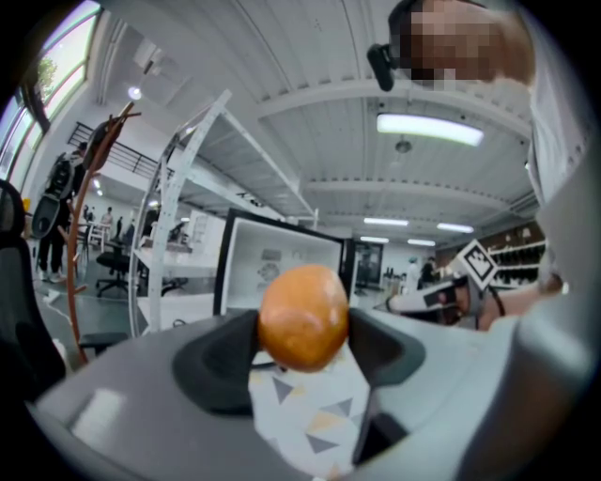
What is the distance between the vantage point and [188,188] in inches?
23.74

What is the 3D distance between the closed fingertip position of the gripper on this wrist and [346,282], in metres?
0.419

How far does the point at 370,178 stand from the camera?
251.1 centimetres

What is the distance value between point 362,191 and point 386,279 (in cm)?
404.4

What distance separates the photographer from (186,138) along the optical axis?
28.24 inches

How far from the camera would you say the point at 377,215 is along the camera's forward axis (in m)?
4.138

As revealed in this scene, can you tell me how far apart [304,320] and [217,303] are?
327mm

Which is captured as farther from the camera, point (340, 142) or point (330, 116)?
point (340, 142)

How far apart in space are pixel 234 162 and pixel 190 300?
3.891 ft

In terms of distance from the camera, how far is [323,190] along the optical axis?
116.38 inches

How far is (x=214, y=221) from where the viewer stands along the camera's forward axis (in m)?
3.824

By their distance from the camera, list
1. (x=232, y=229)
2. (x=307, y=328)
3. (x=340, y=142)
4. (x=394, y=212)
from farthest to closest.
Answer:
(x=394, y=212), (x=340, y=142), (x=232, y=229), (x=307, y=328)

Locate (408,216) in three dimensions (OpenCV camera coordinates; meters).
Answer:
(3.314, -0.749, 3.794)

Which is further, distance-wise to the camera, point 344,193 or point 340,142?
point 344,193

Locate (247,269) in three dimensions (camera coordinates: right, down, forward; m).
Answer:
(-0.217, 0.115, 0.538)

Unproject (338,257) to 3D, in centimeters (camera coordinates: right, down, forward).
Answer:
(13.7, 6.5, 51.7)

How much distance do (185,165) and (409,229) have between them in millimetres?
6158

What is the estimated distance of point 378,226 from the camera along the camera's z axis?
4.861 metres

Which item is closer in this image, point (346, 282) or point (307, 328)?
point (307, 328)

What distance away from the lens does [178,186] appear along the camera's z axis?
0.446 m

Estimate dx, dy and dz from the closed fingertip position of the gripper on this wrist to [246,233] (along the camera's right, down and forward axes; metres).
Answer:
(-0.212, -0.079, 0.390)

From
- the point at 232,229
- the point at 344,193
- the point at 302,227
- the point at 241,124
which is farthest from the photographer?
the point at 344,193

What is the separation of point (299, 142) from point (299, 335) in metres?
2.452

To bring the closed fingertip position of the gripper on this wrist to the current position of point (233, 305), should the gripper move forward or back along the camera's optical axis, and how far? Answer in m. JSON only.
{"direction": "forward", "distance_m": 0.242}

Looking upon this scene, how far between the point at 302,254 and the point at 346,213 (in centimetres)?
416.8

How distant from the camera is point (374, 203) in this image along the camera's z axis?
3488mm

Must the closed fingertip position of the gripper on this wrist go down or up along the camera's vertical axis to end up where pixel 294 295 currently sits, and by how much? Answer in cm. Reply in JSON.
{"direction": "up", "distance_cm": 2.0}
